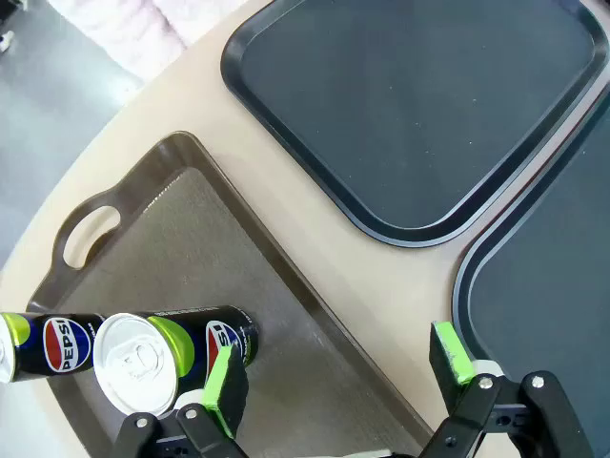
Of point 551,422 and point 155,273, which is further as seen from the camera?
point 155,273

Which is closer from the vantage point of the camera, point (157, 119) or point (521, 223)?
point (521, 223)

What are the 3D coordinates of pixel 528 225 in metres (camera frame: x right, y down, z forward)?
(0.163, -0.016, 0.224)

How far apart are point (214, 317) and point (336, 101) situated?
0.187 m

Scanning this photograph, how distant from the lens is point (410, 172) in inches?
9.57

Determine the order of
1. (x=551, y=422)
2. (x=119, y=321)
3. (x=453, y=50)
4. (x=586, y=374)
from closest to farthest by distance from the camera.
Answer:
(x=551, y=422) → (x=119, y=321) → (x=586, y=374) → (x=453, y=50)

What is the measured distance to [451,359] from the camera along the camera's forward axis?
0.348 ft

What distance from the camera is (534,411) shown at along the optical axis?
0.251 ft

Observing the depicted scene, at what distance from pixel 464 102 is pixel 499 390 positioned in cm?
23.0

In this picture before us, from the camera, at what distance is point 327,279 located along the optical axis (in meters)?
0.248

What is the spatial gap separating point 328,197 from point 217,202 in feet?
0.291

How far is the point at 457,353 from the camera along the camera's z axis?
0.109 metres

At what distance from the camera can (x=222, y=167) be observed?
27.3cm

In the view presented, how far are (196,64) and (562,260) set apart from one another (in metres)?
0.366

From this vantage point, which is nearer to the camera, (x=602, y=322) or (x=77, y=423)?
(x=602, y=322)

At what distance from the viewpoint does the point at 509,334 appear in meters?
0.218

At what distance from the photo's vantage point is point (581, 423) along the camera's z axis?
196 mm

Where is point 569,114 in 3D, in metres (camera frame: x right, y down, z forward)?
(0.222, -0.113, 0.222)

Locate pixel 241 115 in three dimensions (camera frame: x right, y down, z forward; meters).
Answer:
(-0.060, -0.111, 0.275)

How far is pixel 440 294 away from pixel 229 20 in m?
0.322

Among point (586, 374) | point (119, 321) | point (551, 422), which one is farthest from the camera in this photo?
point (586, 374)

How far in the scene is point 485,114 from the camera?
0.776ft

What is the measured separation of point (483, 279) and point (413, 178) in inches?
3.52
